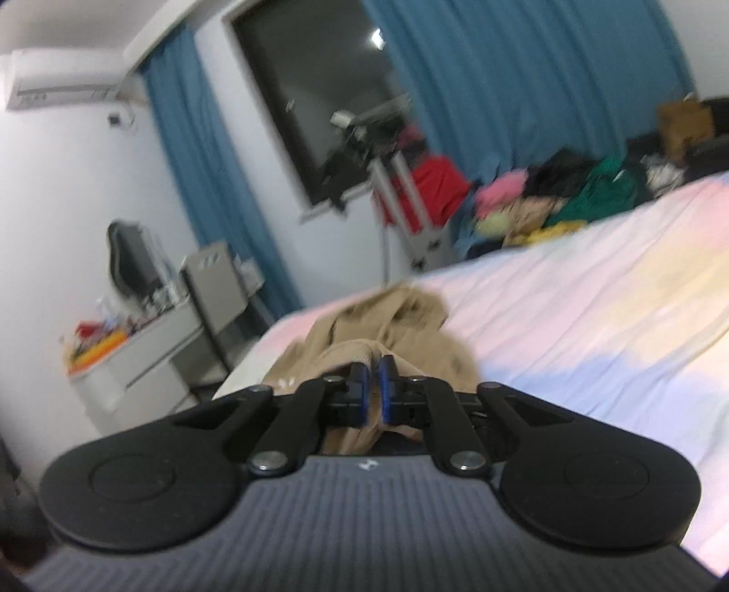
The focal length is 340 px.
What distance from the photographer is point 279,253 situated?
6.615 ft

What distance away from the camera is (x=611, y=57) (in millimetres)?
1035

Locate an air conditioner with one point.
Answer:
(64,79)

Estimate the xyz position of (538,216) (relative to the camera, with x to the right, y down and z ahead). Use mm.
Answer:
(599, -241, 1081)

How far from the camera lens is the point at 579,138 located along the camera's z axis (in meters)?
1.293

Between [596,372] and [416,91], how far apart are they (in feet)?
4.840

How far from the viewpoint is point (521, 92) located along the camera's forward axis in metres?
1.300

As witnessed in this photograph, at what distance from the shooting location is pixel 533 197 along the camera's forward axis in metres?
1.182

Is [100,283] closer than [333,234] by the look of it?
Yes

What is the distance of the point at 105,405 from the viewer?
883 millimetres

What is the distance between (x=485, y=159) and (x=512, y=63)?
52.0cm

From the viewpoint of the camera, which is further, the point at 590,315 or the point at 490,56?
the point at 490,56

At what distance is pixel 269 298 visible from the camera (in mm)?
2010

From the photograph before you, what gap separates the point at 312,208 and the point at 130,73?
1.737m

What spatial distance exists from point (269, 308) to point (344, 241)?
0.626m

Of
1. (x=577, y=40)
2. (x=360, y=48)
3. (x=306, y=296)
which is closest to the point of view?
(x=577, y=40)

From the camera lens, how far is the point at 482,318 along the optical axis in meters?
0.461

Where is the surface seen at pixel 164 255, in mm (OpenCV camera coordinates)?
(-1205, -165, 1718)
